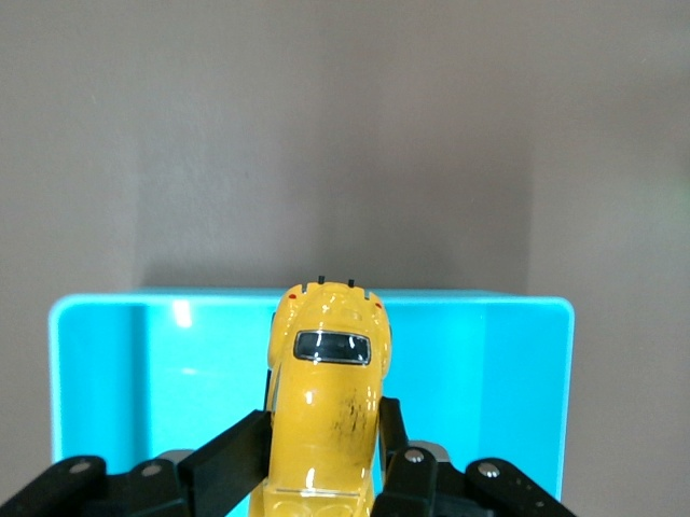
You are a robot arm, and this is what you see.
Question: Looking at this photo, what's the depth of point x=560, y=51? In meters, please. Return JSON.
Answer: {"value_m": 0.378}

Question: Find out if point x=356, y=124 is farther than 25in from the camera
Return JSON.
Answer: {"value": false}

